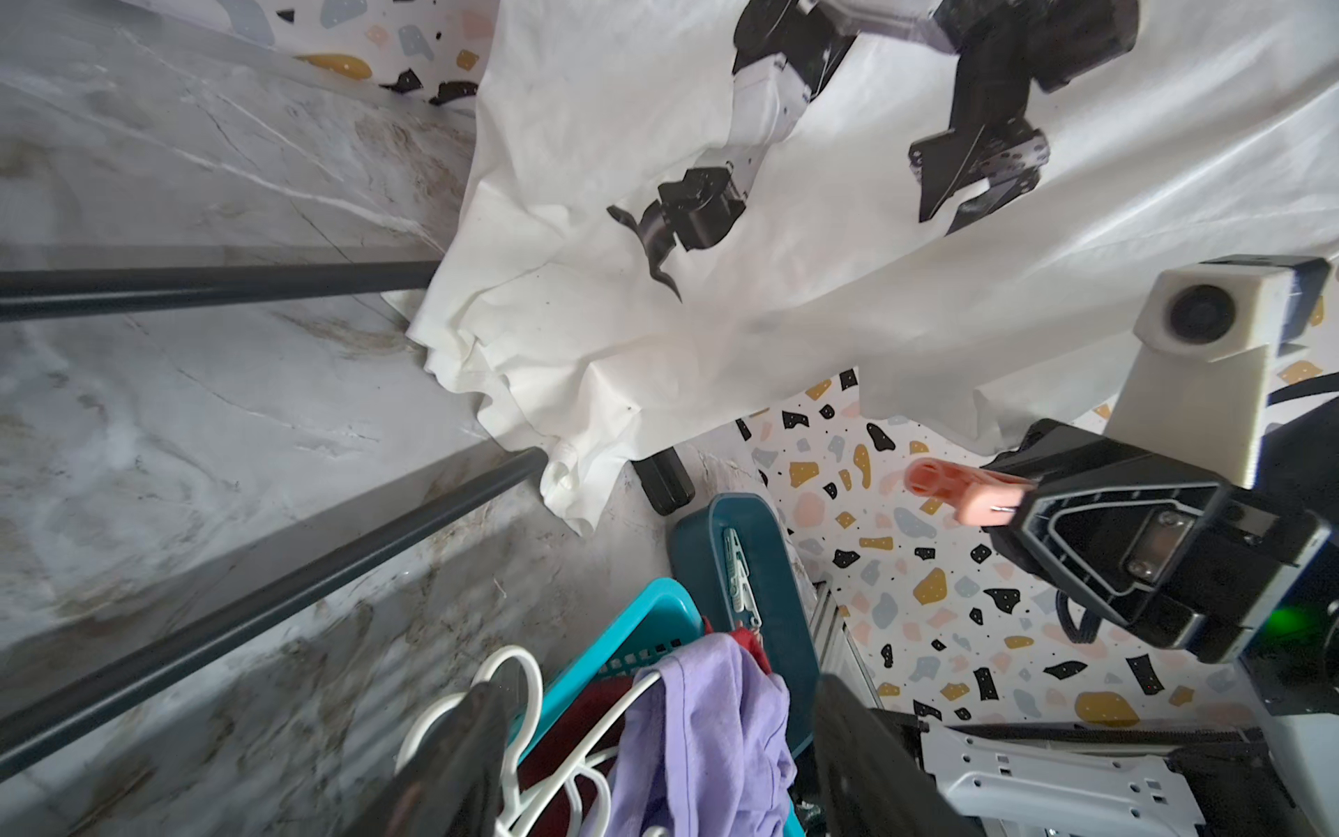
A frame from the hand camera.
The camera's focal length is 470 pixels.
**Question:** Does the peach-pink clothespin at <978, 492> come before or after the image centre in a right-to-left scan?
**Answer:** Before

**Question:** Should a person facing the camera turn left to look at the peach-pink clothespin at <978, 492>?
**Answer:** Yes

